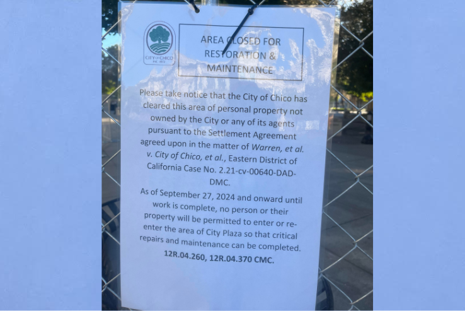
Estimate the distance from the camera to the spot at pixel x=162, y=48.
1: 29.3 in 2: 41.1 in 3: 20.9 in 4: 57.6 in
3
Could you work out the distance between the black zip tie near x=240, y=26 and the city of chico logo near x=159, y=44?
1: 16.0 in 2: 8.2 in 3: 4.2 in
3
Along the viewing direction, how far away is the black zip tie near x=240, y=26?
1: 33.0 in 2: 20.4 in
2
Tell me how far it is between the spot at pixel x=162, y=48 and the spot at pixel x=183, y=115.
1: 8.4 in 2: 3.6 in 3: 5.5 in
2
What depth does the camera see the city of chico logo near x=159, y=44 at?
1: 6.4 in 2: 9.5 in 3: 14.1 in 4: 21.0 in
4
